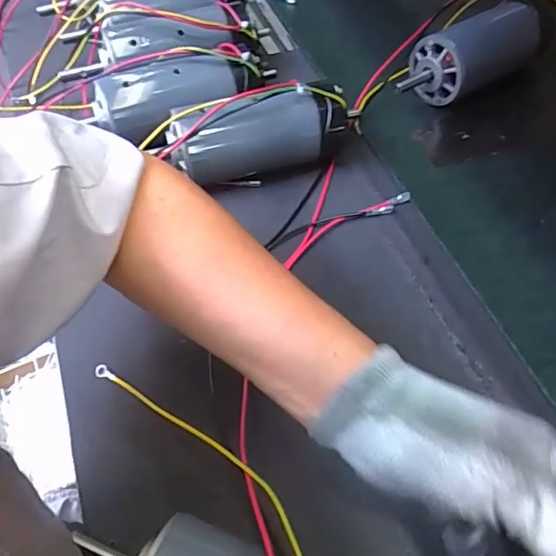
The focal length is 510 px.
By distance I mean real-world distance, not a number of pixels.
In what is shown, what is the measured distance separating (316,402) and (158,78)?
40.0 cm

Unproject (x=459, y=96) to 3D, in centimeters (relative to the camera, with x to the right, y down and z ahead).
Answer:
(20.5, -20.5, 57.1)

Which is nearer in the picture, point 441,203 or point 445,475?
point 445,475

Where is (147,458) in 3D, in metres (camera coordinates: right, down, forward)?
(-0.092, 0.128, 0.359)

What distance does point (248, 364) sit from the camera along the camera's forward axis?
261 millimetres

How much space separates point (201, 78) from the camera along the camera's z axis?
1.705ft

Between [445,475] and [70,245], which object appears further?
[70,245]

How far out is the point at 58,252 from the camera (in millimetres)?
247

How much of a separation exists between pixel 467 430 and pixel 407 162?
37.0 centimetres

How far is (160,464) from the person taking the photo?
0.355 m

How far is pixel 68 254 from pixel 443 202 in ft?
1.251

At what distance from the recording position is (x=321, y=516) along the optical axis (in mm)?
345

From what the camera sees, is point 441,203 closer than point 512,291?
No

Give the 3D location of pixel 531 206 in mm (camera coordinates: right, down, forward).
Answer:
(257, -72, 513)

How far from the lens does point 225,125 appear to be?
1.525 feet

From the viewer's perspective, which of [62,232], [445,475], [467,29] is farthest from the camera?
[467,29]

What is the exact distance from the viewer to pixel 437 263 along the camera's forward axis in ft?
1.505

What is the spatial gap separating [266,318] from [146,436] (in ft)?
0.596

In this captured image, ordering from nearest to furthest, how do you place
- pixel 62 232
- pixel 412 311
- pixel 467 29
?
pixel 62 232
pixel 412 311
pixel 467 29

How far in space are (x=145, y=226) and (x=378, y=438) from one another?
15.5 centimetres

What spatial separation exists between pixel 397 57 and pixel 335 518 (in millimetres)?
489

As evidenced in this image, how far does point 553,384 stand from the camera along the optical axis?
39.4cm

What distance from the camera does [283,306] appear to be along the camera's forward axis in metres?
0.250
